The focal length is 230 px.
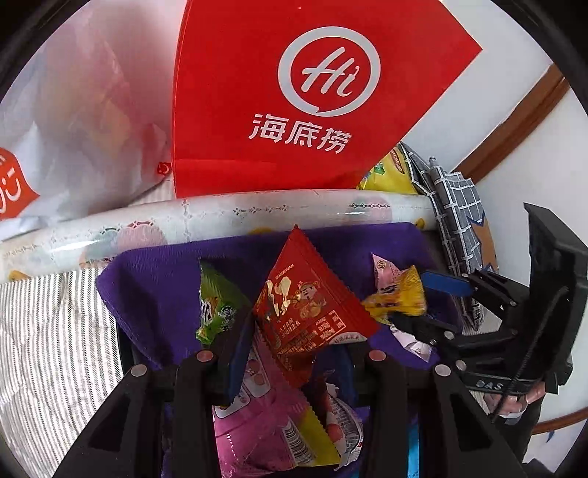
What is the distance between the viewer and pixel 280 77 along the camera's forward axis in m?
0.125

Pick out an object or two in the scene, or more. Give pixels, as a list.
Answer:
- white plastic bag (85, 110)

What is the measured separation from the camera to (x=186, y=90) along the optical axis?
0.372 ft

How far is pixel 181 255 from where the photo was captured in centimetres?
15.2

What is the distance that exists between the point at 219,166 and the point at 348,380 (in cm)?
19.4

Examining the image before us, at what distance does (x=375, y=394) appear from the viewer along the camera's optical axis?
6.4cm

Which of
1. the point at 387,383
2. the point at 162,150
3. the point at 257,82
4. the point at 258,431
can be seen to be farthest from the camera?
the point at 162,150

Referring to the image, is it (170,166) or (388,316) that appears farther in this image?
(170,166)

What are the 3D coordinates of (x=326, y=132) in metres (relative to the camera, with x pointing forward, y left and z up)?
(0.182, -0.033, 0.111)

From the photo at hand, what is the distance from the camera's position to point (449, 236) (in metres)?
0.303

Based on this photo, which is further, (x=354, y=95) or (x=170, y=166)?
(x=170, y=166)

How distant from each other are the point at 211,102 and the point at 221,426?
0.203 m

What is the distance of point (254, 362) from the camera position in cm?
11.3

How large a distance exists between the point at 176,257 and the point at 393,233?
9.18 inches

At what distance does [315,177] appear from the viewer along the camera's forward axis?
23.4 cm

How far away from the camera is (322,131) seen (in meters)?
0.180

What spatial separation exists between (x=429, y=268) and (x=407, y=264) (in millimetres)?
33

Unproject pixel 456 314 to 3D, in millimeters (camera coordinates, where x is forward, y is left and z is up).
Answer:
(215, -204, -72)
